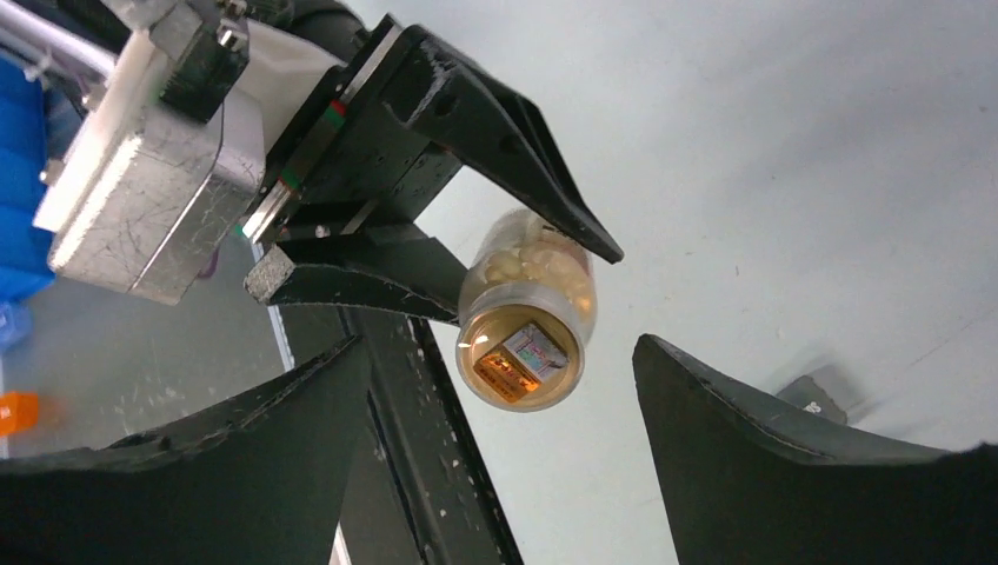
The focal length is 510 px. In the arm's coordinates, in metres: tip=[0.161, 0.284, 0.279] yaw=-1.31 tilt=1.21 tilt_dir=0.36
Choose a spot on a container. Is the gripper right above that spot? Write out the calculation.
Container: at (529, 291)
Where the gripper would land: (501, 343)
Gap right in the image: about 0.008 m
Gap up in the image: about 0.015 m
Image right, in the arm's axes = (cos(yaw), sin(yaw)) = (cos(-1.31), sin(-1.31)) = (0.258, -0.966)
Image up, in the arm's axes = (-sin(yaw), cos(yaw)) = (0.966, 0.258)
Move = gap right * image right + gap up * image up = 0.008 * (0.258, -0.966) + 0.015 * (0.966, 0.258) = (0.017, -0.004) m
New position = tip + move = (0.161, 0.284) + (0.017, -0.004) = (0.178, 0.280) m
Distance to move = sqrt(0.017^2 + (-0.004)^2) = 0.017 m
Lined up (within 0.02 m)? 0.017 < 0.02, so yes
